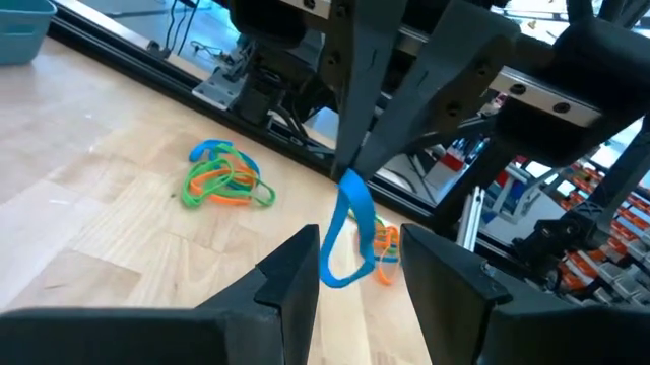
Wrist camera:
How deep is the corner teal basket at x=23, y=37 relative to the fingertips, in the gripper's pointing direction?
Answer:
0.239 meters
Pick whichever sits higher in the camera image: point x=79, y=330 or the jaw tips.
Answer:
the jaw tips
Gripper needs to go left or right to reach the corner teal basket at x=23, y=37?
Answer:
left
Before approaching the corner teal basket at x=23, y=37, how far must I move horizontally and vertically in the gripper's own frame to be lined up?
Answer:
left: 0.297 meters; up: 0.082 meters
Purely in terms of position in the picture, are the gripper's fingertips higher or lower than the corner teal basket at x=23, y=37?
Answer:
lower
